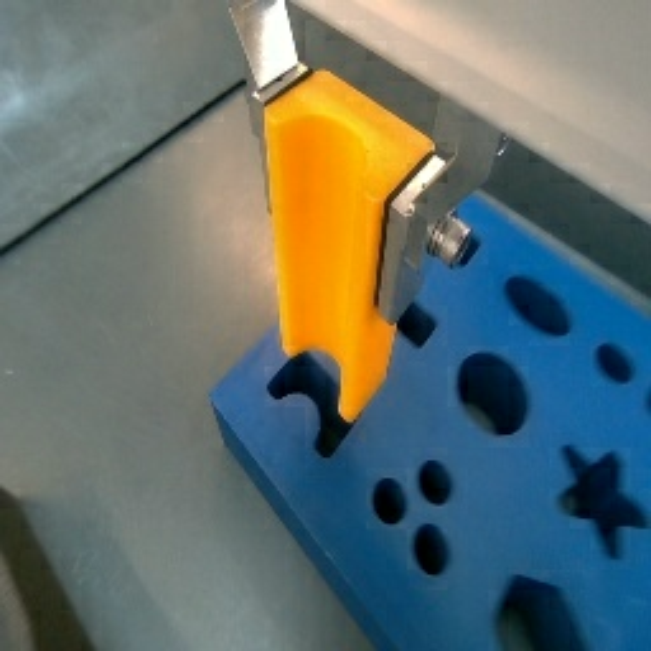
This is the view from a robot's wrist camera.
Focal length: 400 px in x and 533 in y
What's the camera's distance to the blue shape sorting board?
21 cm.

